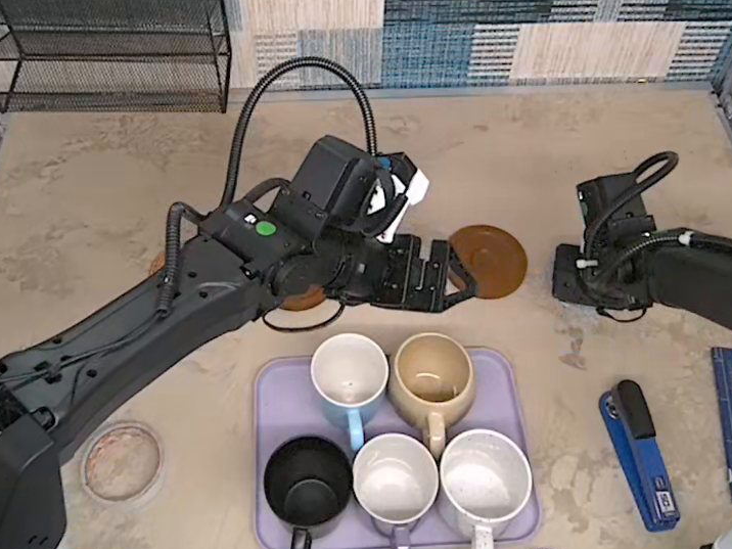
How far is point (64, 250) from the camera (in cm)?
104.7
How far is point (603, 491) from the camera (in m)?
0.846
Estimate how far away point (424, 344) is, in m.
0.867
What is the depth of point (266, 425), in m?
0.894
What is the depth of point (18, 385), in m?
0.457
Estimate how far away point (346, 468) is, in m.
0.759
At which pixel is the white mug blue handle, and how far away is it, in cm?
(347, 371), 88.8 cm
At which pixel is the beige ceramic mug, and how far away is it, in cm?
(431, 381), 91.4 cm
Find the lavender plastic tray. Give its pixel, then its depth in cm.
(288, 403), 90.3 cm
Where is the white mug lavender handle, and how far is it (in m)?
(396, 477), 0.837 m
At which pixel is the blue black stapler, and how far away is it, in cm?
(635, 438), 83.9 cm
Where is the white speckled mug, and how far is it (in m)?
(486, 473), 0.844 m
